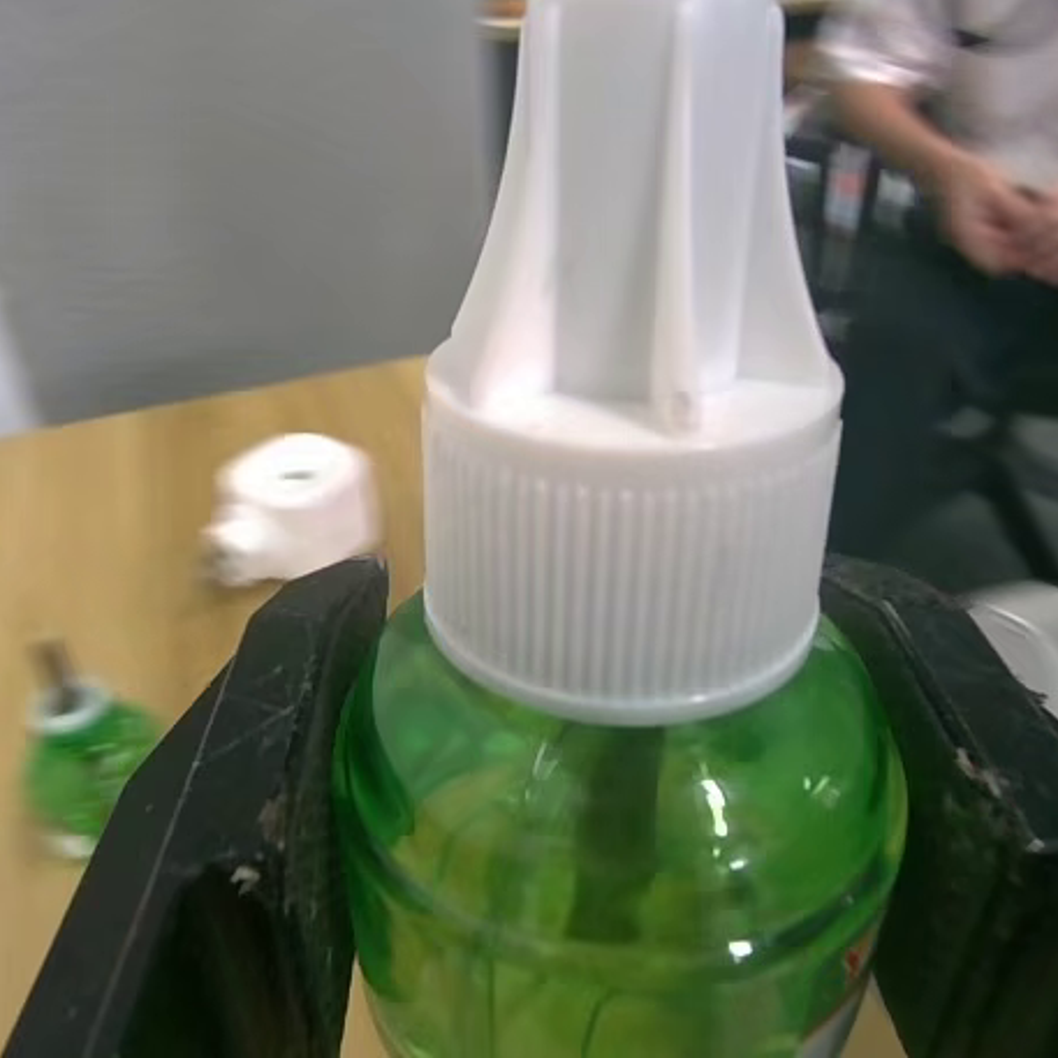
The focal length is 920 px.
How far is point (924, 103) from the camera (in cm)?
91.0
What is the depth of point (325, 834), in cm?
6.5
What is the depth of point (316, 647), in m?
0.072
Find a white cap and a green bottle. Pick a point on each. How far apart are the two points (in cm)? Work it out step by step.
White cap: pixel (633, 427), depth: about 5.6 cm
Green bottle: pixel (540, 769), depth: about 6.1 cm
Offset in the image plane: about 2.3 cm
Depth offset = 6.1 - 5.6 = 0.5 cm
Straight-line distance = sqrt(offset in the image plane^2 + depth offset^2) = sqrt(2.3^2 + 0.5^2) = 2.4 cm
